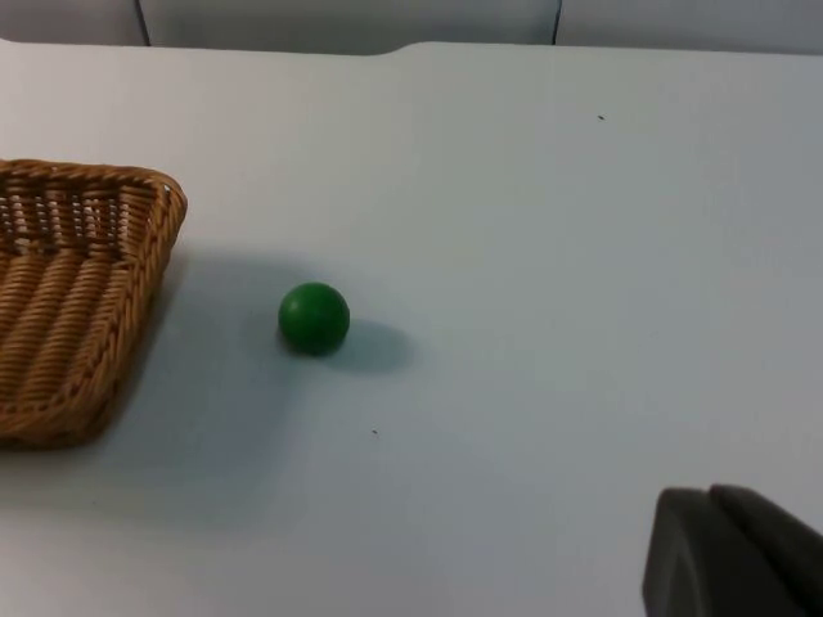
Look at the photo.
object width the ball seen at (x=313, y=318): 4.4 cm
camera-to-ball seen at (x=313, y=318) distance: 46.5 cm
